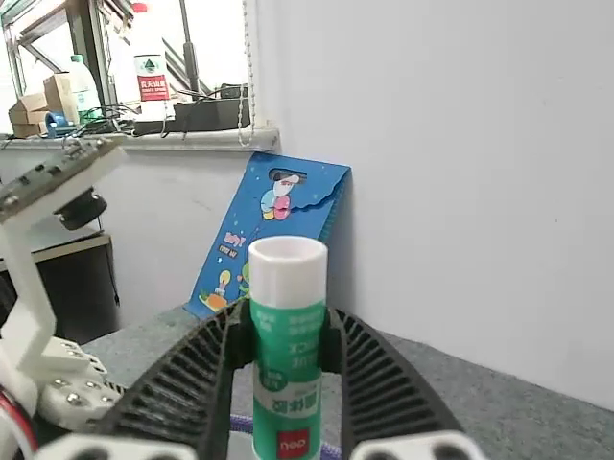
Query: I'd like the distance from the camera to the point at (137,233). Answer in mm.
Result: 1107 millimetres
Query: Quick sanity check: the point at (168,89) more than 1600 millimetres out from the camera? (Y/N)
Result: N
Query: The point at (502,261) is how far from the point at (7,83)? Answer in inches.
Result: 92.5 inches
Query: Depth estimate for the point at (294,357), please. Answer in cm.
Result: 12.5 centimetres
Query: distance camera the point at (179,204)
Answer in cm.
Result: 93.4 centimetres
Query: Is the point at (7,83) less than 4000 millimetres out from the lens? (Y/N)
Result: Y
